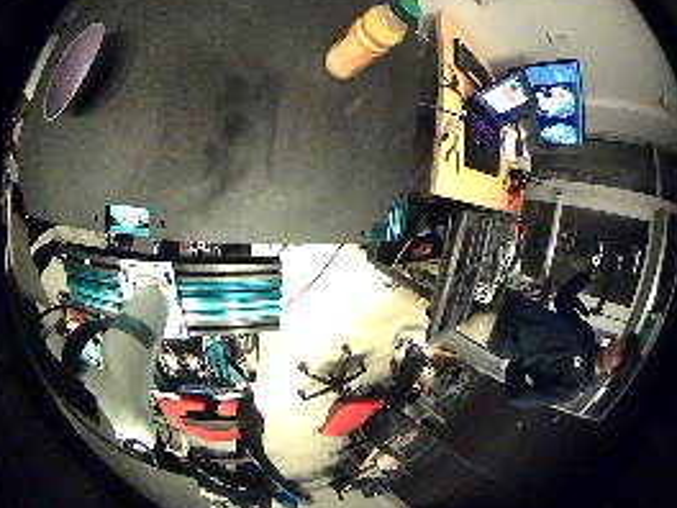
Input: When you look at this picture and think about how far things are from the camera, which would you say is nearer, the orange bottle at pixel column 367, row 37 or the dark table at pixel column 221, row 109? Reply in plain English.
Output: It's the orange bottle.
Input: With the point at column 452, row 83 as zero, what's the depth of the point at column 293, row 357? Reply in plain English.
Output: About 48.0 inches further away.
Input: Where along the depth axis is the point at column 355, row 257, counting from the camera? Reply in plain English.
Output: 61.3 inches, roughly.
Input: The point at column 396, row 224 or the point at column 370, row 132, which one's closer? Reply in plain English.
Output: The point at column 370, row 132 is closest.
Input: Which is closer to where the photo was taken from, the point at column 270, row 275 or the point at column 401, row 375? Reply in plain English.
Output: The point at column 270, row 275 sits closer.
